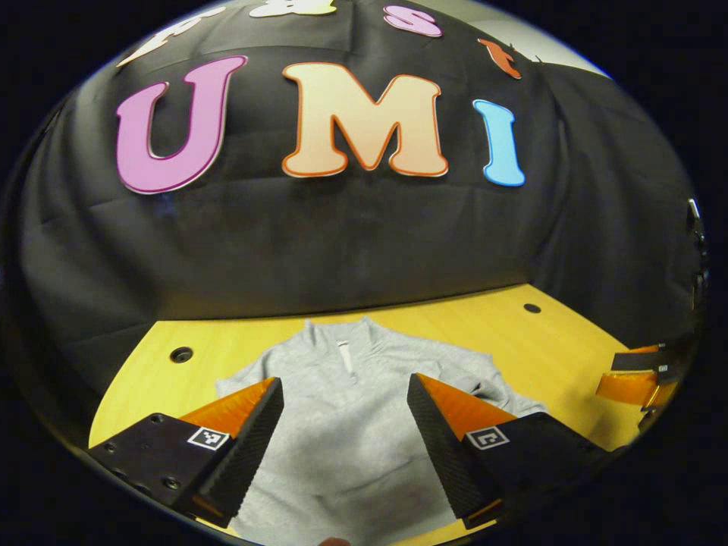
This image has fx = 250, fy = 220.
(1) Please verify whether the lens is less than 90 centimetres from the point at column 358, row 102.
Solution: yes
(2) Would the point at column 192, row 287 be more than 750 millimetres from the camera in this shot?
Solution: no
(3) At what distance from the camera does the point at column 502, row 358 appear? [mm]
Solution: 396 millimetres
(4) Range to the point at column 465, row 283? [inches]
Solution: 23.7 inches
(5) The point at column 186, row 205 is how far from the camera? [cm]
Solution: 35.7 centimetres
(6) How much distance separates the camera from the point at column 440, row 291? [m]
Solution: 0.587 metres
